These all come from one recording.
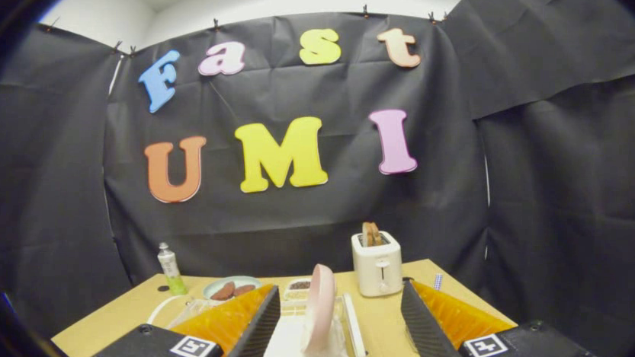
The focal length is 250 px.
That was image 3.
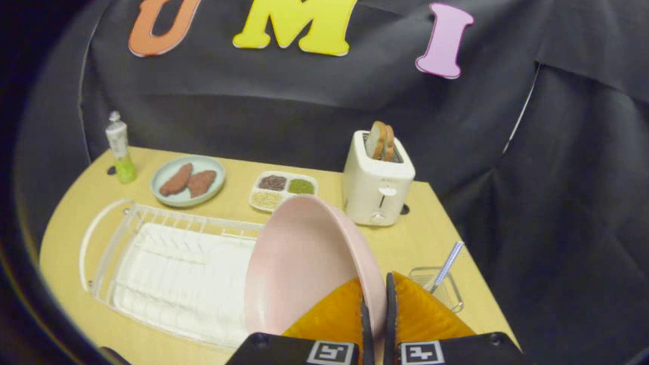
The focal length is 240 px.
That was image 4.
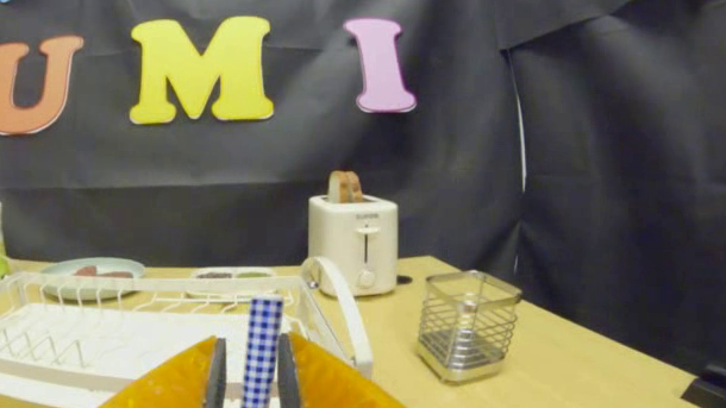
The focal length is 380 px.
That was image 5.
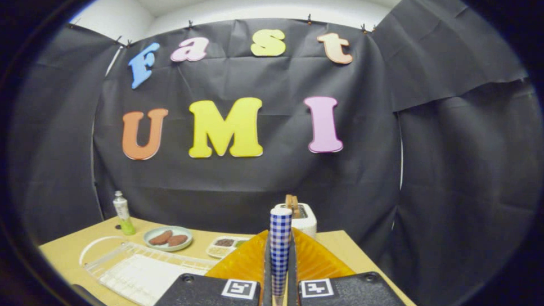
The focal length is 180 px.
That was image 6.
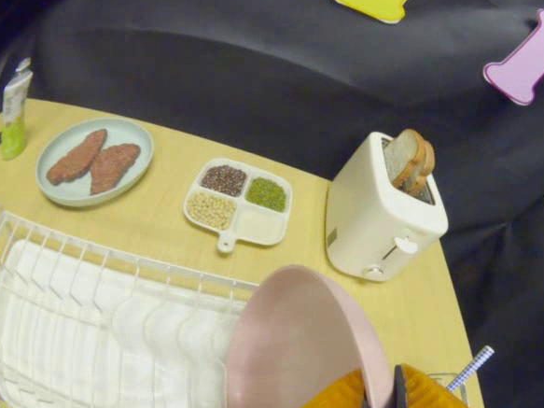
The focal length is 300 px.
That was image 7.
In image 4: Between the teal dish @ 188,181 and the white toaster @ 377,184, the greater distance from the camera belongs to the teal dish.
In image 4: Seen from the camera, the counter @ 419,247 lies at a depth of 51 centimetres.
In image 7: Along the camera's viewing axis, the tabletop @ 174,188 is 49 centimetres out.
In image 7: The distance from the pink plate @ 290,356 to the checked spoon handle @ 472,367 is 21 centimetres.
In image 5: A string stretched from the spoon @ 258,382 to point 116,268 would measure 65 centimetres.
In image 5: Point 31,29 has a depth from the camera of 60 centimetres.
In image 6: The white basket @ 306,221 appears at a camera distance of 45 centimetres.
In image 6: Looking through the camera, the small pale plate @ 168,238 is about 54 centimetres away.
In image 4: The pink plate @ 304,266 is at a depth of 23 centimetres.
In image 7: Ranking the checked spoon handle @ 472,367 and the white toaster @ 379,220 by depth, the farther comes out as the white toaster.
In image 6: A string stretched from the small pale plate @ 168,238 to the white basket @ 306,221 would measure 53 centimetres.
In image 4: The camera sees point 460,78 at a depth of 63 centimetres.
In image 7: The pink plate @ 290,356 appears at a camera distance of 21 centimetres.
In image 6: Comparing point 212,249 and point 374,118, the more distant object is point 374,118.
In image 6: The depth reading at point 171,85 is 78 centimetres.
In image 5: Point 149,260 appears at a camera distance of 77 centimetres.
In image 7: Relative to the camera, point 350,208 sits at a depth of 42 centimetres.
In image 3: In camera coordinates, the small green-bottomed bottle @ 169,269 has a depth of 62 centimetres.
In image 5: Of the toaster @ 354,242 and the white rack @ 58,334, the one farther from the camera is the toaster.
